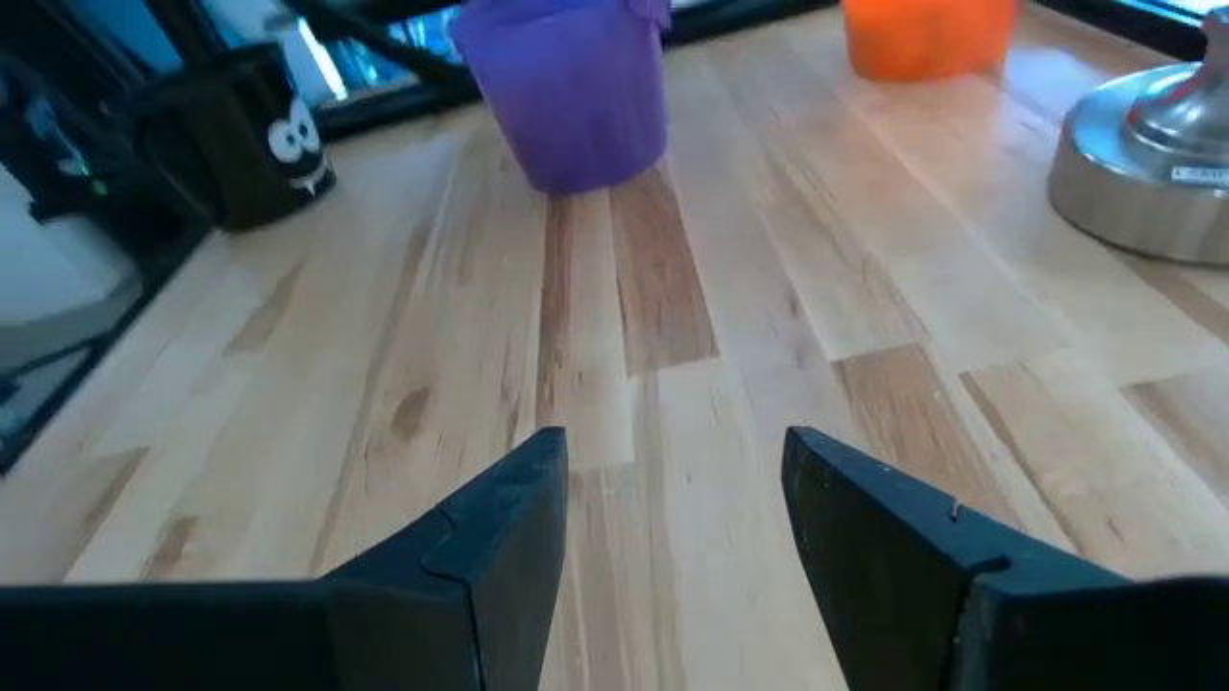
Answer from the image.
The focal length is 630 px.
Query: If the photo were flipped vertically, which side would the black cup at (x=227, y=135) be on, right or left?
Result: Left.
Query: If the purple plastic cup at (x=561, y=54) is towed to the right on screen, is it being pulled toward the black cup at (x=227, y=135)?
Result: No.
